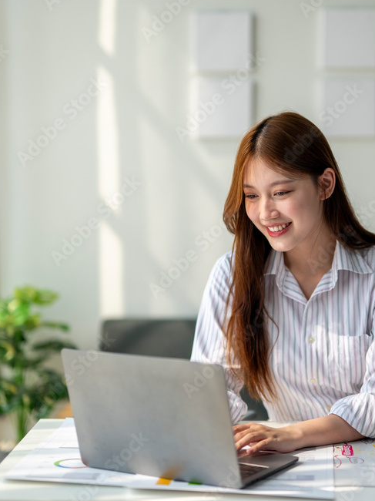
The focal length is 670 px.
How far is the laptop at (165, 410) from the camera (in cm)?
103.1
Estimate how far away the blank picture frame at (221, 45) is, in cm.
266.4
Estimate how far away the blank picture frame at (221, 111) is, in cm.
268.2
